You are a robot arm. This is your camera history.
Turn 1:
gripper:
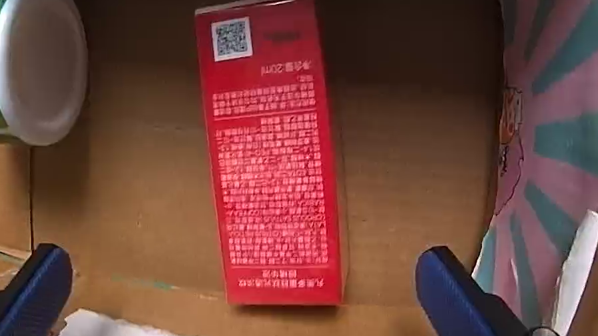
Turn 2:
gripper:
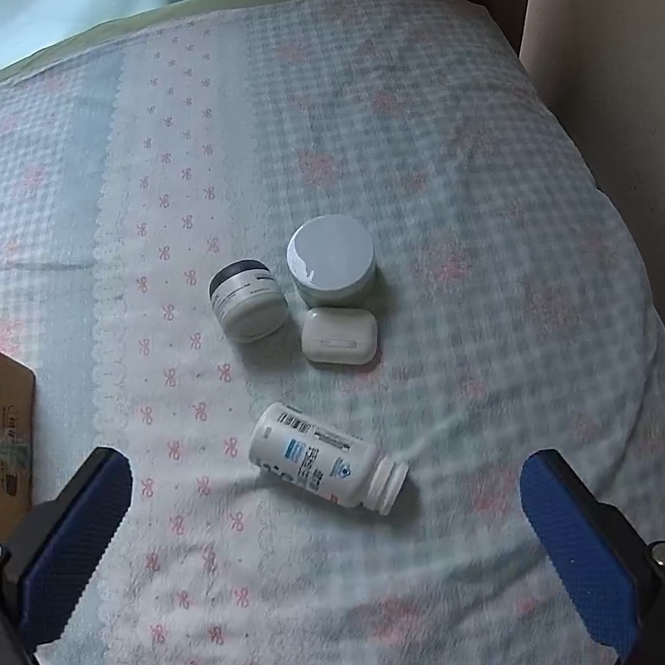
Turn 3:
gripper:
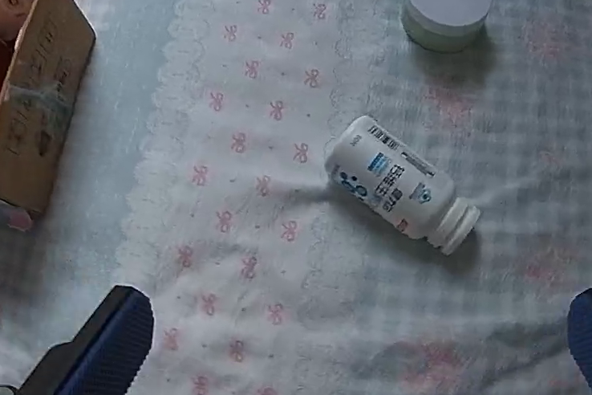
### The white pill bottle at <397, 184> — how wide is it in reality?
About 4.8 cm.

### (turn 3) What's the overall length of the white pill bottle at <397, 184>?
About 10.8 cm.

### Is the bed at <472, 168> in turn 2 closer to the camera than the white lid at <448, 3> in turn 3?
No.

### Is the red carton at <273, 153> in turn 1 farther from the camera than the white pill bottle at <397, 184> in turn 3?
No.

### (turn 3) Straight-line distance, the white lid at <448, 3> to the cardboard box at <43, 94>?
About 31.3 cm.

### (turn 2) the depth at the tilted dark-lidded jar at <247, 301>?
About 33.5 cm.

